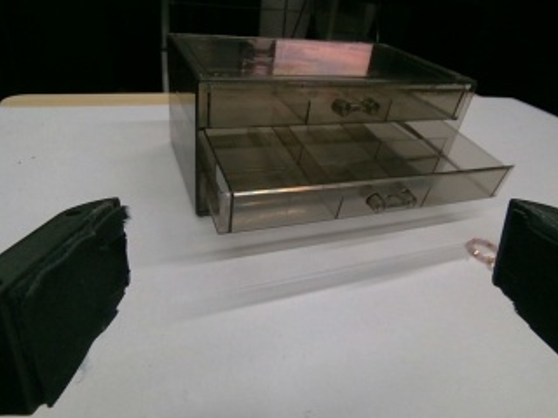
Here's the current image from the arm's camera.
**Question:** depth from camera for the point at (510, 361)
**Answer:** 21.1 cm.

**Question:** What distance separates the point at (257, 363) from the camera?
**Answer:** 19.3 cm.

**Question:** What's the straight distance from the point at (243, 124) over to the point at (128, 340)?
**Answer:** 15.1 cm.

